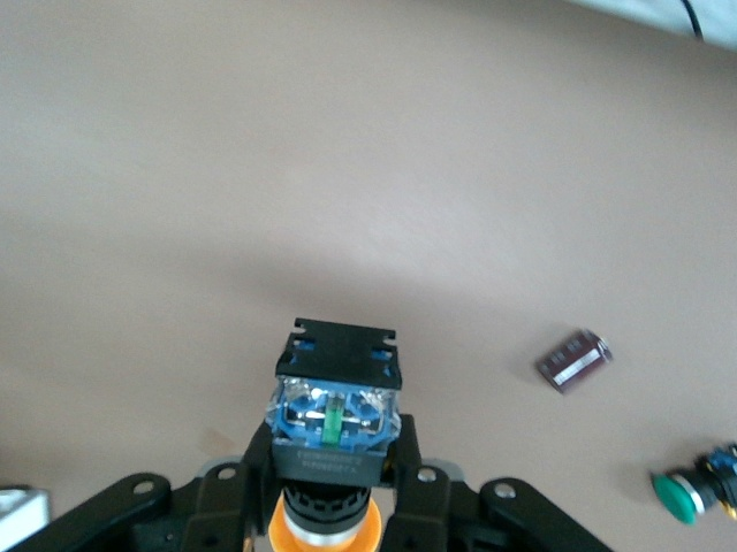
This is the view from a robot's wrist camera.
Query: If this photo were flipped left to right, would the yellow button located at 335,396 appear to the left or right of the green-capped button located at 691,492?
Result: Right
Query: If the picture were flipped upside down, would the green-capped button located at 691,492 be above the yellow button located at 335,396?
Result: Yes
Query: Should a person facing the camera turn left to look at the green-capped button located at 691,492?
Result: Yes
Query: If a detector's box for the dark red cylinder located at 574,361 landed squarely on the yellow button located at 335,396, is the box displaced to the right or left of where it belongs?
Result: Left
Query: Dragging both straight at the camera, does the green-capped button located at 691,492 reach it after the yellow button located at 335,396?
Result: Yes
